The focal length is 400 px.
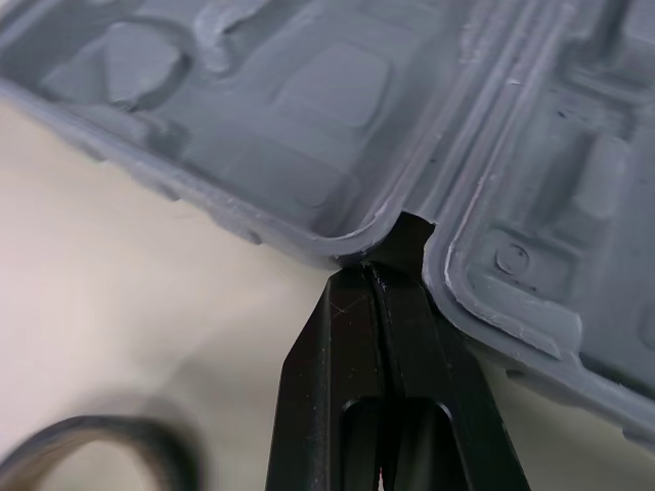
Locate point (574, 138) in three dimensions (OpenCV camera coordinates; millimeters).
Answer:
(63, -27, 101)

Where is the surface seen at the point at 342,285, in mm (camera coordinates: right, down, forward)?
(3, 8, 77)

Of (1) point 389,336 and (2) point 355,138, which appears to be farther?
(2) point 355,138

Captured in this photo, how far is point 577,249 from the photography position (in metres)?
0.088

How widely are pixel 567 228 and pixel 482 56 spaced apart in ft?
0.162

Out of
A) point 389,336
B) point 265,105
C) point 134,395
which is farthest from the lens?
point 265,105

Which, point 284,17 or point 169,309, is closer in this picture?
point 169,309

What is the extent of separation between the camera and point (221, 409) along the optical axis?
8.8 centimetres

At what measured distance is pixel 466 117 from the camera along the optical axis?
0.093 meters

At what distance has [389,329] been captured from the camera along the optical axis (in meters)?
0.065

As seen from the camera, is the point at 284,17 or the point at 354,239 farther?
the point at 284,17

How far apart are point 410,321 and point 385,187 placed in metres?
0.042

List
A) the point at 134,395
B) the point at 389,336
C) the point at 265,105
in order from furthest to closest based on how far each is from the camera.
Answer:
the point at 265,105, the point at 134,395, the point at 389,336

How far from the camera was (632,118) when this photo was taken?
105 millimetres

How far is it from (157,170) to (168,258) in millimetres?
25

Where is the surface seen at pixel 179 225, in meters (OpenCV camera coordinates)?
(-0.037, -0.005, 0.100)

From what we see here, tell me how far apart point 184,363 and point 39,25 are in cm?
10.3

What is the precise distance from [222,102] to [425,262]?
72 millimetres

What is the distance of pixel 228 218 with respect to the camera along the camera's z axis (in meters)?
0.091

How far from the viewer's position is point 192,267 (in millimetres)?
99

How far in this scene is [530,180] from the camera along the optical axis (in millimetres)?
95

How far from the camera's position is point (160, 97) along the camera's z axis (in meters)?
0.108
